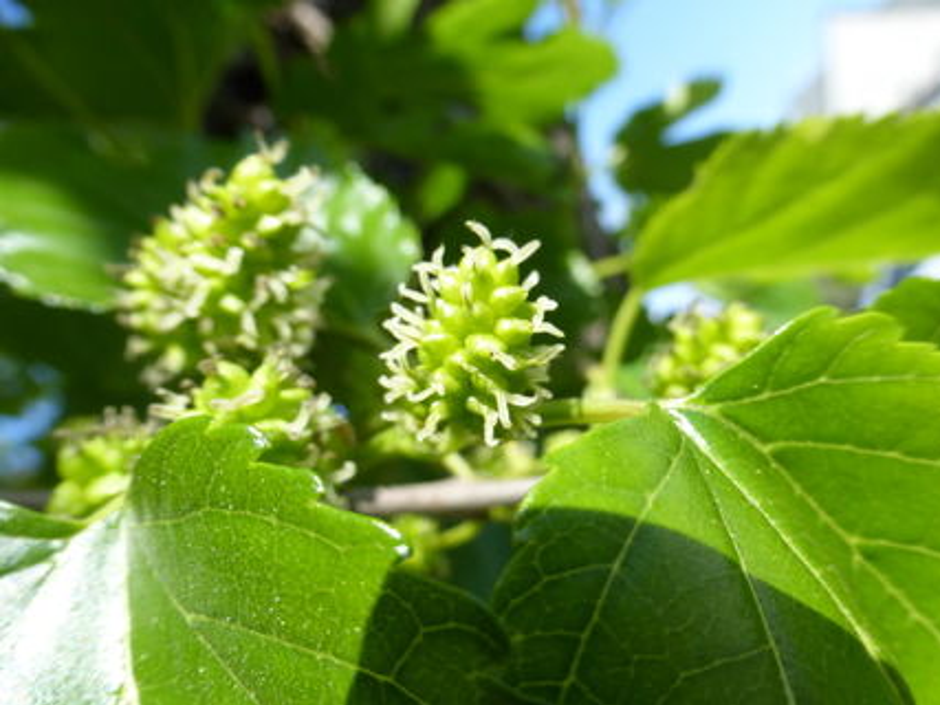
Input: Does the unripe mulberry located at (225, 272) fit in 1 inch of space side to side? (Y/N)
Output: Y
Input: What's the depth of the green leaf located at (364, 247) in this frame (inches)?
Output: 5.5 inches
